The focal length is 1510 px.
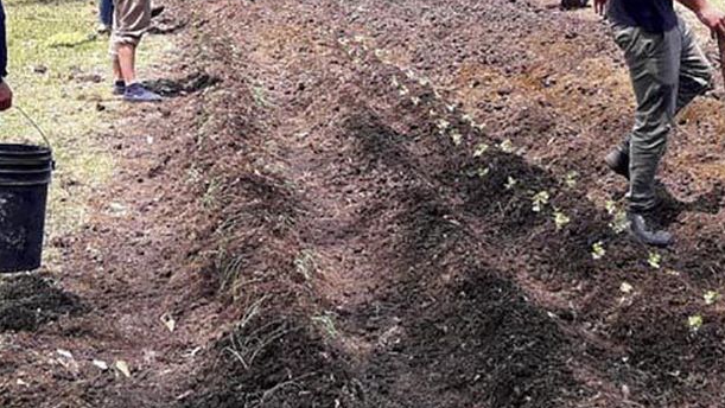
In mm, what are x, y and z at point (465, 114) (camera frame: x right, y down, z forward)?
(749, -649, 10894)

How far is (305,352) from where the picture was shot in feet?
18.0

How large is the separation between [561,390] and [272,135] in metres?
5.46

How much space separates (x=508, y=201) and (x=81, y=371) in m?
2.96

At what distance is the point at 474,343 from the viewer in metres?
5.91

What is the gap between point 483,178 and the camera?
854cm

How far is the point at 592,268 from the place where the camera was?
6854 millimetres

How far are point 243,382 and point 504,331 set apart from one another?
3.43 feet

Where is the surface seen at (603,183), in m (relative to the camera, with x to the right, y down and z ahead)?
(1.35, -0.12, 8.41)

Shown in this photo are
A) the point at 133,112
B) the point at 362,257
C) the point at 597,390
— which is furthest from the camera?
the point at 133,112

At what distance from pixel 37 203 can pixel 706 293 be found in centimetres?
286

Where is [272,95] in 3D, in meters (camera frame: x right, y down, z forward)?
(-0.71, -0.86, 12.01)

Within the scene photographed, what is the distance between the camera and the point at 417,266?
7.13 meters

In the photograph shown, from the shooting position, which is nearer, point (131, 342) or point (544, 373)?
point (544, 373)

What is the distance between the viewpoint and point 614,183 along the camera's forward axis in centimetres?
838

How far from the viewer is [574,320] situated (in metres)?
6.19

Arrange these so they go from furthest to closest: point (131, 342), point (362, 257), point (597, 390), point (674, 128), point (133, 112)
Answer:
point (133, 112), point (674, 128), point (362, 257), point (131, 342), point (597, 390)

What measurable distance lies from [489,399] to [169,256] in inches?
103

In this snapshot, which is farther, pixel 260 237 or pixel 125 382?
pixel 260 237

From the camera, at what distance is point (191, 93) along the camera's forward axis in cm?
1196

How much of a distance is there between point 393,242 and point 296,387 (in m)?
2.53

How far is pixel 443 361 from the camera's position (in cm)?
593

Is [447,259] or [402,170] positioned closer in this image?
[447,259]
